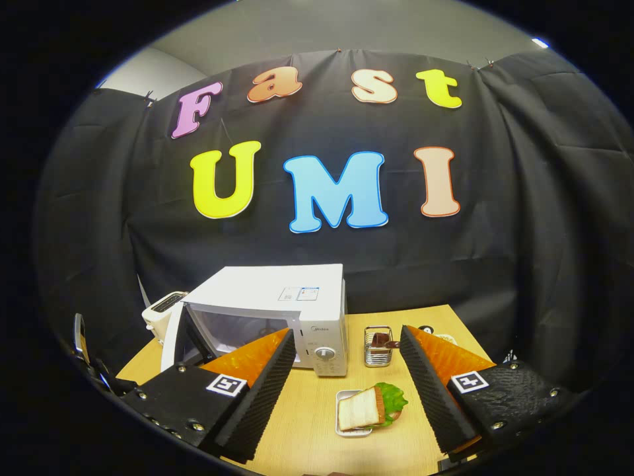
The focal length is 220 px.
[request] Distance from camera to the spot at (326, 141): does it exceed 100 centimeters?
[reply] Nope
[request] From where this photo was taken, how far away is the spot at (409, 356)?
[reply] About 10.7 centimeters.
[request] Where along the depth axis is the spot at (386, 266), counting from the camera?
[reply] The spot at (386, 266) sits about 74.0 centimeters away.
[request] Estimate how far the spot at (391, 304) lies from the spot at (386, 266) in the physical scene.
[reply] About 17.9 centimeters, straight-line.
